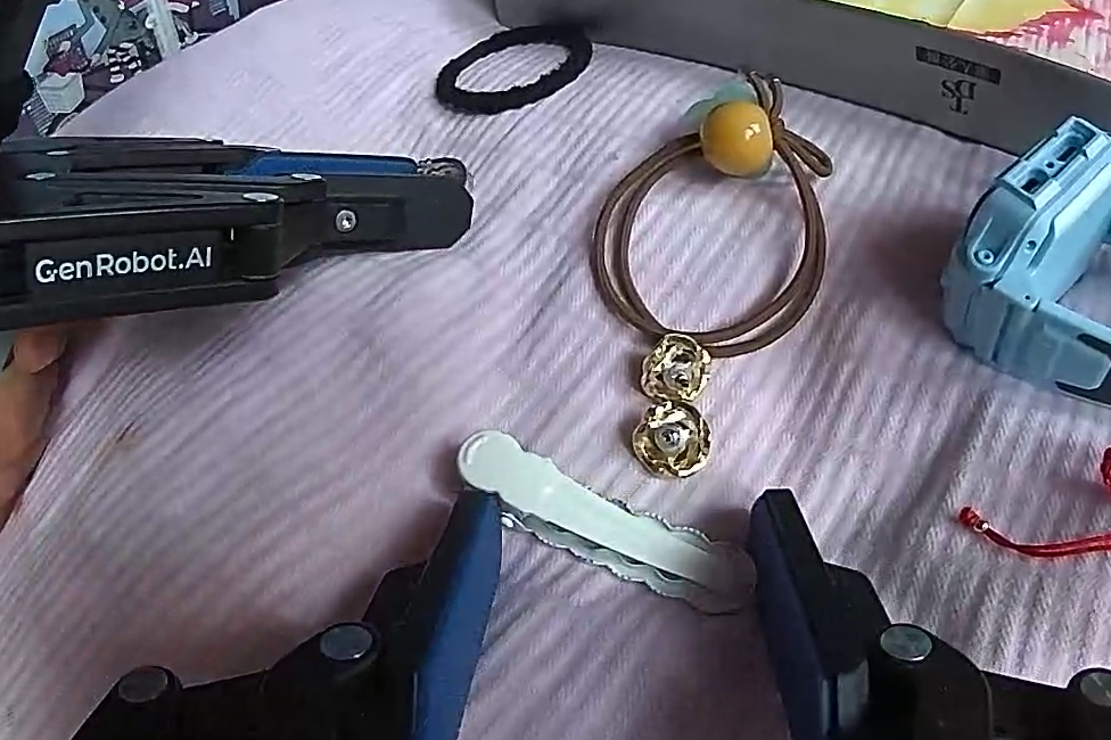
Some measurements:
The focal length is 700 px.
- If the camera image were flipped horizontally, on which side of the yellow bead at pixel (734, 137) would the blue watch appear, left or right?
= left
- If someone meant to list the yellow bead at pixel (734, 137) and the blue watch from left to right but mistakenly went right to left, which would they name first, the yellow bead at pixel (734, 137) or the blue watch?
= the blue watch
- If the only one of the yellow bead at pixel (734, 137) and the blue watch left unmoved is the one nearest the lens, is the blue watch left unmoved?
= yes
